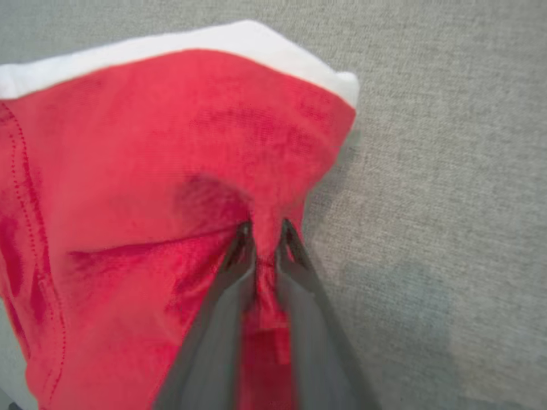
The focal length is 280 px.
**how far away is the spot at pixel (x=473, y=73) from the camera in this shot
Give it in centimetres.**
11.7 centimetres

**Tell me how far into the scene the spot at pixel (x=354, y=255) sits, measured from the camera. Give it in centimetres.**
11.5 centimetres

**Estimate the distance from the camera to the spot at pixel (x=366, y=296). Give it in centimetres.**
11.2 centimetres

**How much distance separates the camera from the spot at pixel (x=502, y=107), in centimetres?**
11.1 centimetres

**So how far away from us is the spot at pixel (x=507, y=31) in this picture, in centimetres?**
11.7 centimetres

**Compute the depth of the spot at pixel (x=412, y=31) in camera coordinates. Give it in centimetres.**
12.7 centimetres

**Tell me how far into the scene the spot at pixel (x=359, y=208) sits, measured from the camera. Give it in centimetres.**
11.8 centimetres

